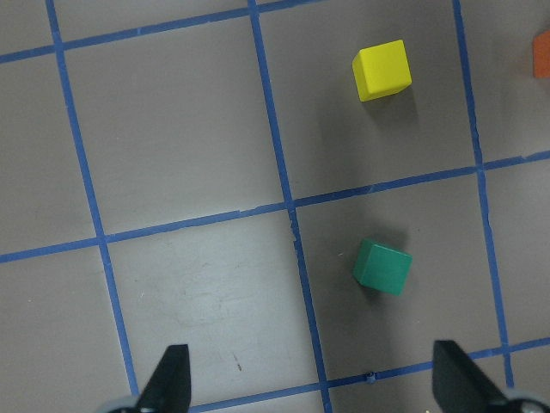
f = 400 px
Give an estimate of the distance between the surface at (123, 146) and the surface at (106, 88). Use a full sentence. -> In the real scene, the surface at (123, 146) and the surface at (106, 88) are separated by 0.073 m, point to point.
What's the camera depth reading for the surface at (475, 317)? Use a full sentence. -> The surface at (475, 317) has a depth from the camera of 0.510 m.
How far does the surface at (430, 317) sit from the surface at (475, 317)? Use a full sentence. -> Measured in 3D, the distance from the surface at (475, 317) to the surface at (430, 317) is 0.059 m.
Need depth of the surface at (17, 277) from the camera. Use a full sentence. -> Looking through the camera, the surface at (17, 277) is about 0.498 m away.
